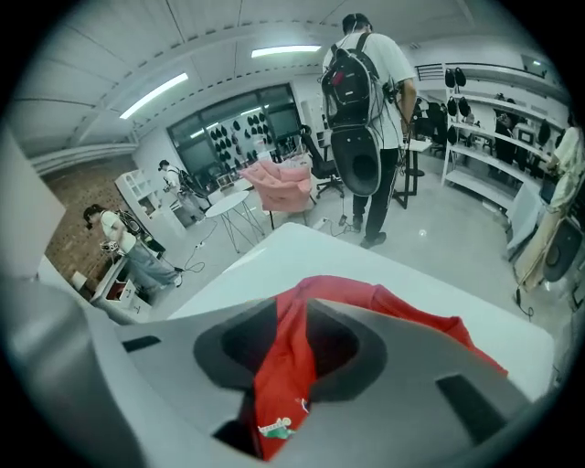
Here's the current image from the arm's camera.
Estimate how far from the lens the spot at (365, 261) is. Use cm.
The camera is 26.7 centimetres from the spot at (365, 261).
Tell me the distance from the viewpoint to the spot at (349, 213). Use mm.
It's 1683 millimetres away.
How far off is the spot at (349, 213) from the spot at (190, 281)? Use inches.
Best guess: 89.4 inches.
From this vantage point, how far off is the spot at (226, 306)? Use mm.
Somewhere near 272 millimetres.
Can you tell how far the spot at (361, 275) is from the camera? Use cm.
Approximately 24.7 centimetres.
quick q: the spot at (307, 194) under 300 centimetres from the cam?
yep
